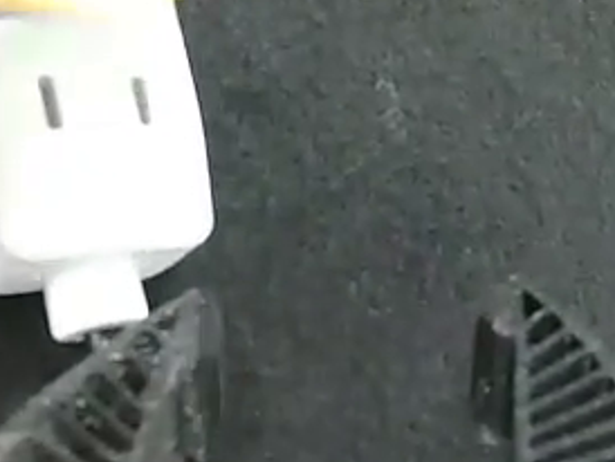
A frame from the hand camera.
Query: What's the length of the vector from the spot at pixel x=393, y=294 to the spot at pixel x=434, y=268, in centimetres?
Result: 1
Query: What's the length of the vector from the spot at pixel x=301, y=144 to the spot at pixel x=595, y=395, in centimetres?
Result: 7
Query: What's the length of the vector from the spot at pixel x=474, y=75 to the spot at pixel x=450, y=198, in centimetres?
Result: 3
